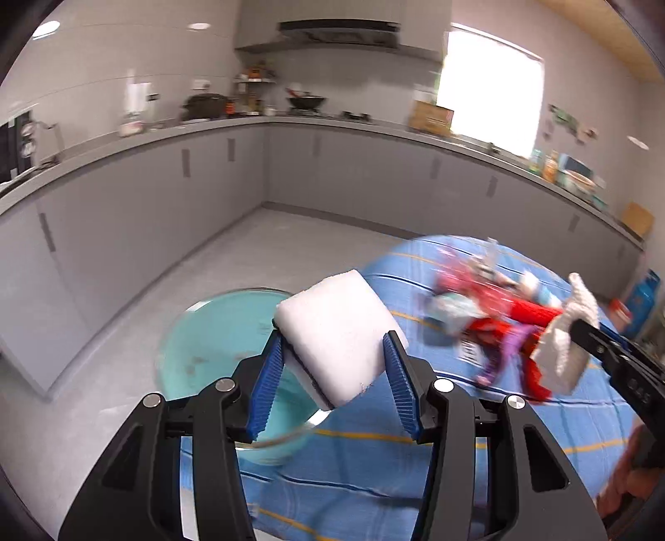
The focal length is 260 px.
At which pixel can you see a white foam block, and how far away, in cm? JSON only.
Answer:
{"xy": [339, 333], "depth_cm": 11.2}

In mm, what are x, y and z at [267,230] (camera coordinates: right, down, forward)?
(-461, -309, 1770)

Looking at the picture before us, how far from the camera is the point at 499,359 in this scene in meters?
0.234

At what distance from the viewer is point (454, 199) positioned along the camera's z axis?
1592mm

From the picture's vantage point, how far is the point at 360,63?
65.05 inches

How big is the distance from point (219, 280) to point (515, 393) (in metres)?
1.335

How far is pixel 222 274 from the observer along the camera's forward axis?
1.316 m

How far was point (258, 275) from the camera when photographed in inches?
53.20

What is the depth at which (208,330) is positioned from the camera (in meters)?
0.326

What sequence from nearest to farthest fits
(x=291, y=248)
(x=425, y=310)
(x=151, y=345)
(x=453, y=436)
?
(x=453, y=436), (x=425, y=310), (x=151, y=345), (x=291, y=248)

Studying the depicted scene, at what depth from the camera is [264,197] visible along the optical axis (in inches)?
77.83

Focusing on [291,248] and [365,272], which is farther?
[291,248]

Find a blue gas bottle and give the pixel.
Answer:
(642, 299)

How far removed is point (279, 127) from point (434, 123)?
48.09 inches

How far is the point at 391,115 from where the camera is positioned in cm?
185.9

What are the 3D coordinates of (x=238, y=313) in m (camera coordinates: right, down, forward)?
(-0.136, 0.057, 0.352)

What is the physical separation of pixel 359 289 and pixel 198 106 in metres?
1.785

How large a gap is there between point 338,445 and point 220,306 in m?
0.234

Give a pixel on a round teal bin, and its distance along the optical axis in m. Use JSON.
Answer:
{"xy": [208, 333], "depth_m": 0.327}

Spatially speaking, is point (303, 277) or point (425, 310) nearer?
point (425, 310)
